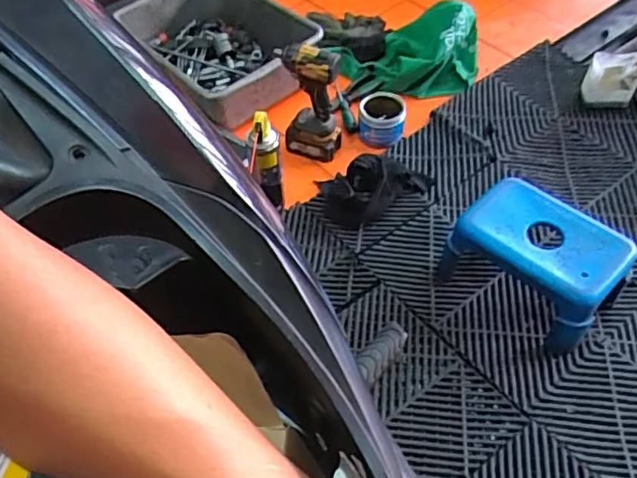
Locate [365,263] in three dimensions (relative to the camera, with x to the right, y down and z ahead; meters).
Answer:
(0.092, 0.049, 1.163)

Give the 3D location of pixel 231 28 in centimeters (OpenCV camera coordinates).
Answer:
(-24.7, -58.7, 167.2)

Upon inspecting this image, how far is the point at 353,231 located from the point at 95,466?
3.304ft

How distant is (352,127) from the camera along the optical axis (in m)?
1.416

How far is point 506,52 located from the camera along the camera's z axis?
5.205 ft

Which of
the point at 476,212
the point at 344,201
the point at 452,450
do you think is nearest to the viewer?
the point at 452,450

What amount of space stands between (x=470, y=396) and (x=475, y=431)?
62mm

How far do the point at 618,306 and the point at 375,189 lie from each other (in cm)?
49.4

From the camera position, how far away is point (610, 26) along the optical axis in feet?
5.510

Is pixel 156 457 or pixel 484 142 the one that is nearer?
pixel 156 457

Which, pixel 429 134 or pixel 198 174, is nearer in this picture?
pixel 198 174

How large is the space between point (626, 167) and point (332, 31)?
2.660 ft

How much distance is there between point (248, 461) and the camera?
0.763 feet

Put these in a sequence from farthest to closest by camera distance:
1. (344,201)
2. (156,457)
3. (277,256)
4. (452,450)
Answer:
(344,201)
(452,450)
(277,256)
(156,457)

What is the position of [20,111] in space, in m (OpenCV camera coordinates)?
(-0.158, -0.067, 0.305)

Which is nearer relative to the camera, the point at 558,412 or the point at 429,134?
the point at 558,412

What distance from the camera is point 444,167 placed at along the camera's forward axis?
133.8 centimetres

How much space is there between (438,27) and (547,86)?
0.295 m

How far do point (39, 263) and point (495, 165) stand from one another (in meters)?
1.240

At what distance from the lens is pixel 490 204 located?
3.441ft

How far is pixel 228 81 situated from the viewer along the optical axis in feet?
4.809

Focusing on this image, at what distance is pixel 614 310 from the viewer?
1.080m

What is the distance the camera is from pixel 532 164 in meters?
1.336
